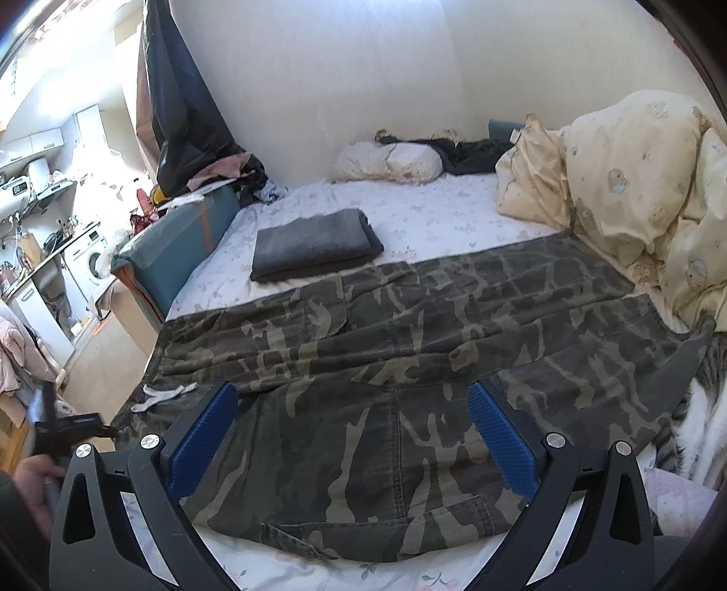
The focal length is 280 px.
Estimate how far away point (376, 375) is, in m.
0.341
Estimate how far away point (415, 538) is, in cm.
18.3
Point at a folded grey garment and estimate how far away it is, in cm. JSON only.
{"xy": [314, 245], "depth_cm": 58.7}
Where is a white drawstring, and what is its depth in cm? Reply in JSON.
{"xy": [164, 393], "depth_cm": 37.2}
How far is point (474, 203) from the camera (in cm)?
76.7
